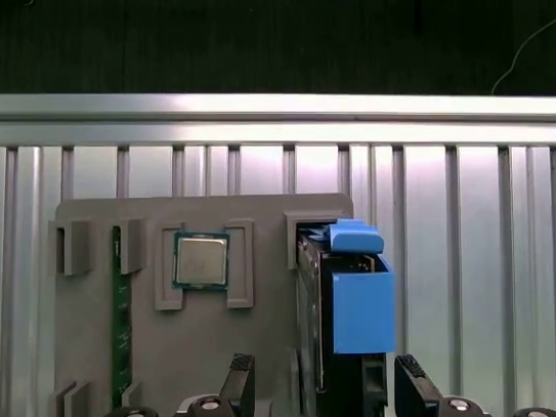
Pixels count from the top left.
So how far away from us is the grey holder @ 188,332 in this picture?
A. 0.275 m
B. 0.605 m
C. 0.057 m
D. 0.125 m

A.

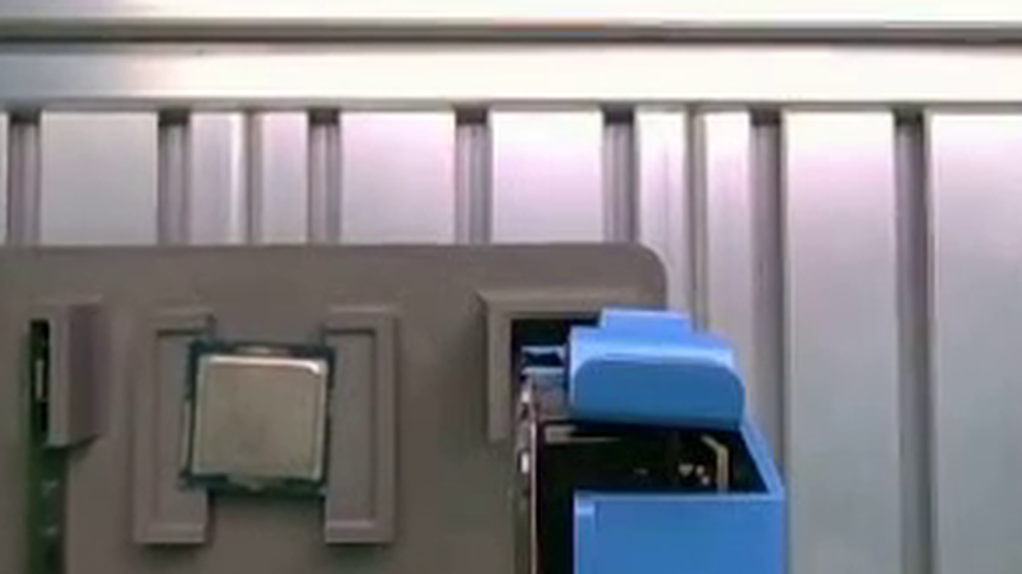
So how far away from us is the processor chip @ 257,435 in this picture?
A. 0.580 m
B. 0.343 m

B.

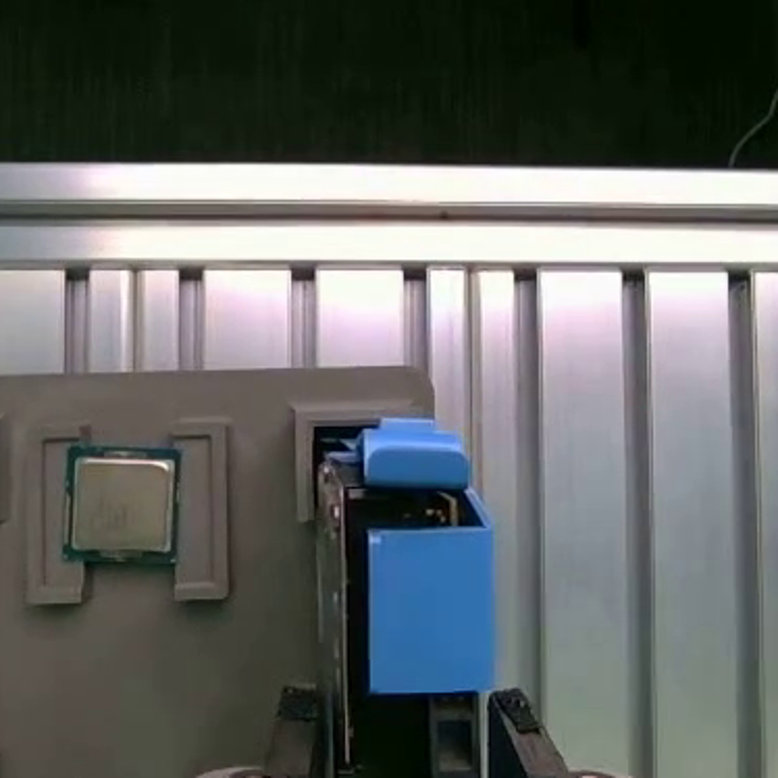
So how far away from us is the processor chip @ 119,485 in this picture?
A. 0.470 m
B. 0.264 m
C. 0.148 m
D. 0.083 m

B.

